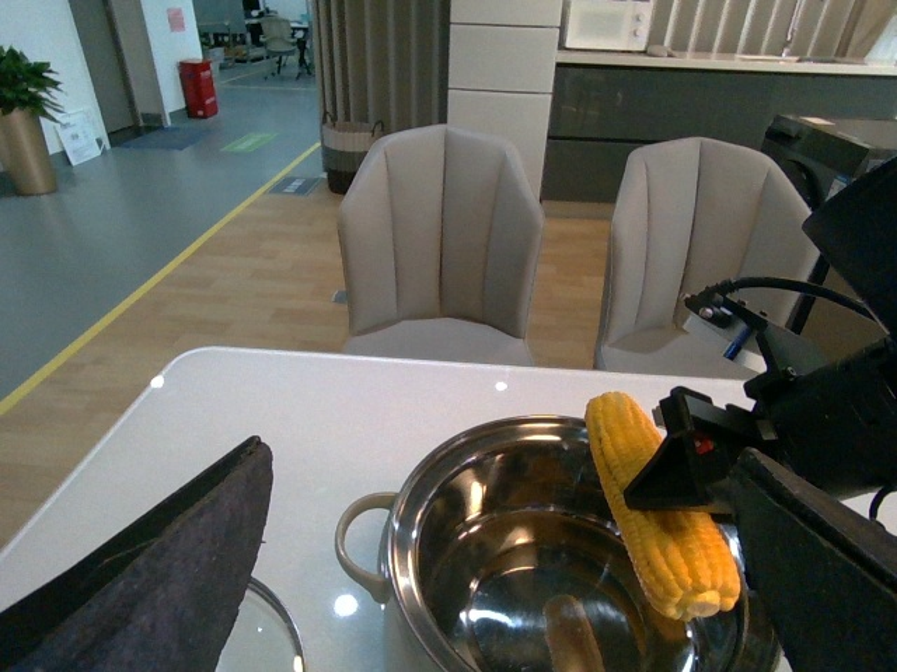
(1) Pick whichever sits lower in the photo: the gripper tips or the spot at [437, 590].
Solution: the spot at [437, 590]
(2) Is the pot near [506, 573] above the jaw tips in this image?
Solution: no
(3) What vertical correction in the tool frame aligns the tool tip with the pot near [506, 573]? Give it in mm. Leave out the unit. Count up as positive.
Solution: -304
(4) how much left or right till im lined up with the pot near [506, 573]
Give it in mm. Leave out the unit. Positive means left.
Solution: -38
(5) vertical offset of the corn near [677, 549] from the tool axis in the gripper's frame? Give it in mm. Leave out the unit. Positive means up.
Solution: -151
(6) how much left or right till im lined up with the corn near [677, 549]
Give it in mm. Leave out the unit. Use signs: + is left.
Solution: -103
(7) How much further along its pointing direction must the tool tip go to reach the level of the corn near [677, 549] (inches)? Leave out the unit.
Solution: 4.1
